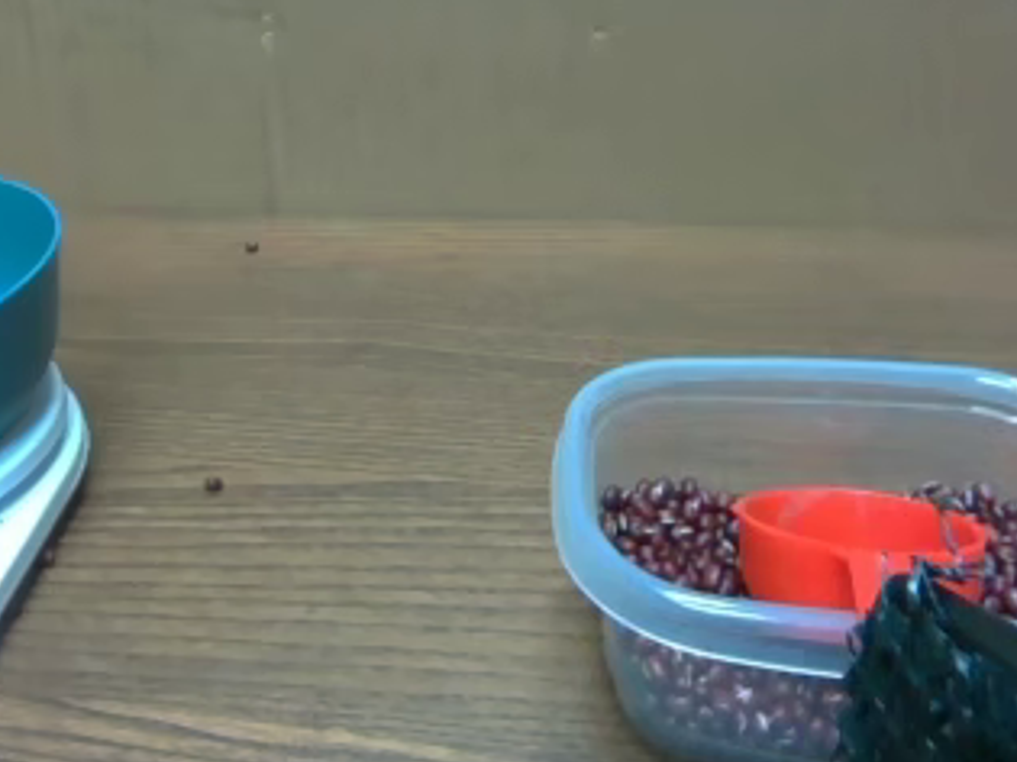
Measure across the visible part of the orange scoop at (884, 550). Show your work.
True size ≈ 6.5 cm
Edges: (740, 550), (983, 550)
Size in pixels = 983 - 740 = 243 px
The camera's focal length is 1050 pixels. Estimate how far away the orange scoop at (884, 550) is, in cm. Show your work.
Depth = focal length * true size / size in pixels = 1050 * 6.5 / 243 = 28.1 cm
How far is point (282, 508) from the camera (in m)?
0.402
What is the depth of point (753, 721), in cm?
26.6
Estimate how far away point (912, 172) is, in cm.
58.0
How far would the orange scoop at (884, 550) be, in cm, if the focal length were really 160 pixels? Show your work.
Depth = focal length * true size / size in pixels = 160 * 6.5 / 243 = 4.3 cm
